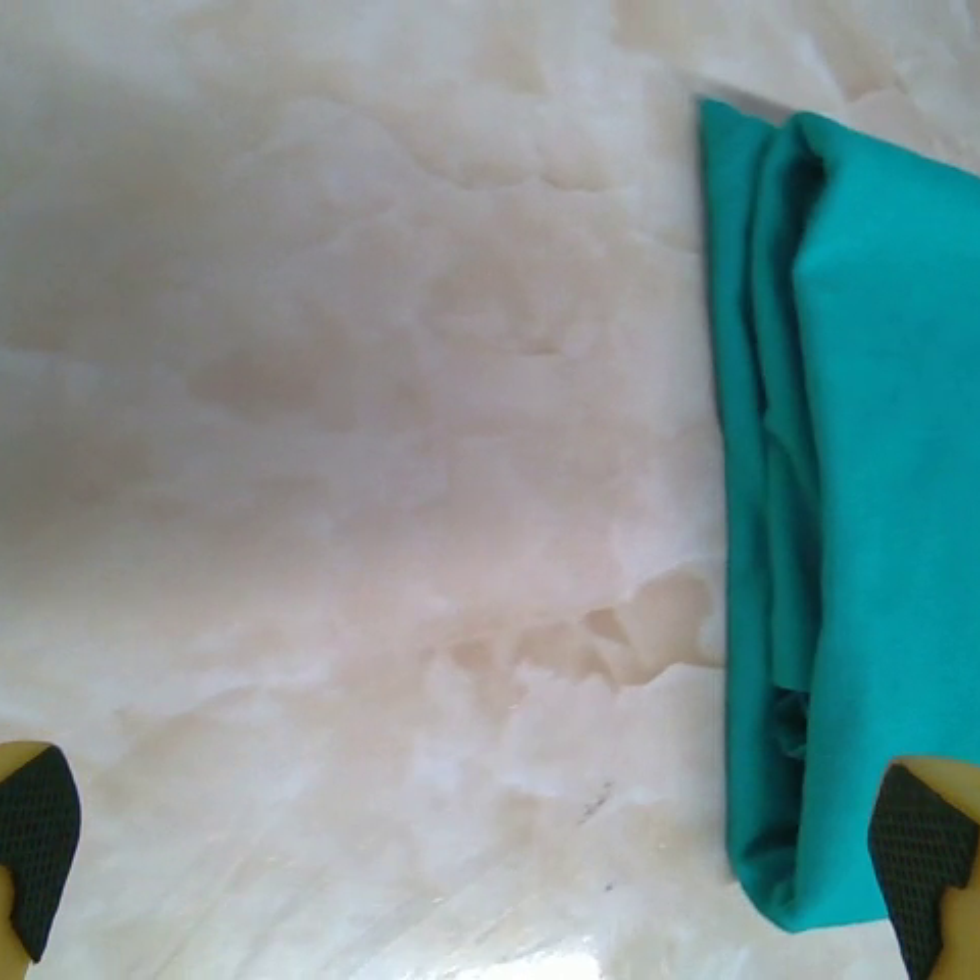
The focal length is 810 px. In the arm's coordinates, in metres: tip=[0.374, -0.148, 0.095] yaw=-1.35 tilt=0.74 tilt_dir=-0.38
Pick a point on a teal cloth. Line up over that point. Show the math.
Teal cloth: at (921, 331)
Going straight down, the gripper lands at: (293, 710)
Offset right in the image ≈ 0.156 m
Offset up in the image ≈ 0.094 m
Image right, in the arm's axes = (cos(yaw), sin(yaw)) = (cos(-1.35), sin(-1.35)) = (0.219, -0.976)
Image up, in the arm's axes = (-sin(yaw), cos(yaw)) = (0.976, 0.219)
Move = offset right × image right + offset up × image up = 0.156 × (0.219, -0.976) + 0.094 × (0.976, 0.219) = (0.126, -0.132) m
Goal = tip + move = (0.374, -0.148) + (0.126, -0.132) = (0.500, -0.280) m
Distance to move = √(0.126² + (-0.132)²) = 0.182 m
Lined up before moving (within 0.02 m)? 0.182 ≥ 0.02, so no
